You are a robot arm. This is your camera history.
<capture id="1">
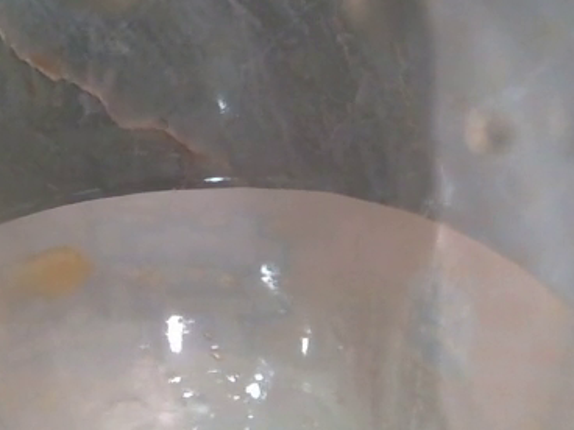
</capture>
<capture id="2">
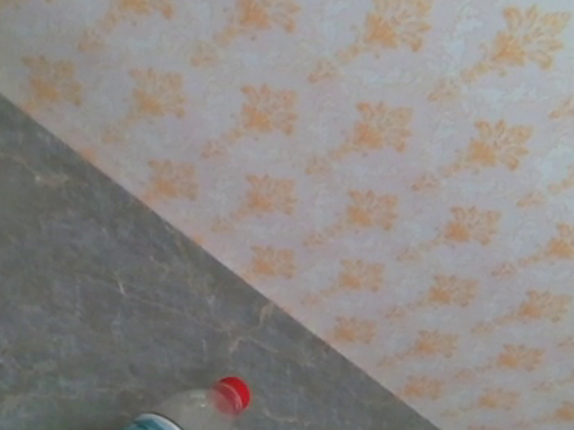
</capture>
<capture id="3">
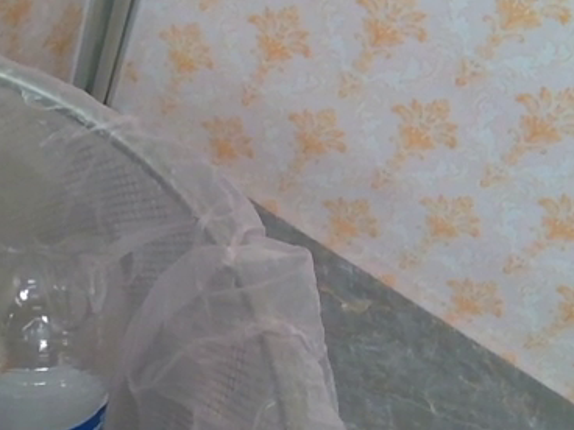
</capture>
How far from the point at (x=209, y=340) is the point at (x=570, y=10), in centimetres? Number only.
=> 37.5
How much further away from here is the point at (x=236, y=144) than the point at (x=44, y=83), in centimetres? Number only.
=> 39.9
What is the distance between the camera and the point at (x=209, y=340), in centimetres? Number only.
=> 19.5
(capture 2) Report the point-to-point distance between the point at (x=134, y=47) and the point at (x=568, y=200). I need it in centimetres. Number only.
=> 39.3
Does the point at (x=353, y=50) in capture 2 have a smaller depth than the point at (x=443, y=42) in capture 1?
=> No.
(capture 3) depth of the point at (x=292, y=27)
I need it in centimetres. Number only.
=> 52.1
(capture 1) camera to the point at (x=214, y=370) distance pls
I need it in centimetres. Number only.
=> 12.7
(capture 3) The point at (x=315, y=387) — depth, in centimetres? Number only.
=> 17.5
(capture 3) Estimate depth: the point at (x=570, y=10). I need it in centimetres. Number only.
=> 44.5
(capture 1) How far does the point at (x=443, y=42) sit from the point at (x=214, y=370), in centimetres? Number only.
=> 8.4
